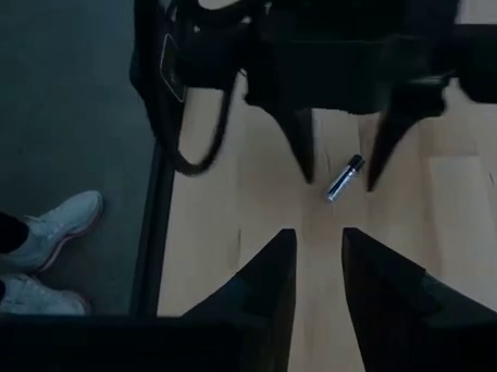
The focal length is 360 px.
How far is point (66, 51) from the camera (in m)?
1.500
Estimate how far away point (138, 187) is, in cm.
124.9
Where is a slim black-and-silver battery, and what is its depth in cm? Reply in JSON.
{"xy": [357, 161], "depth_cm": 27.7}
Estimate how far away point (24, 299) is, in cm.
104.9
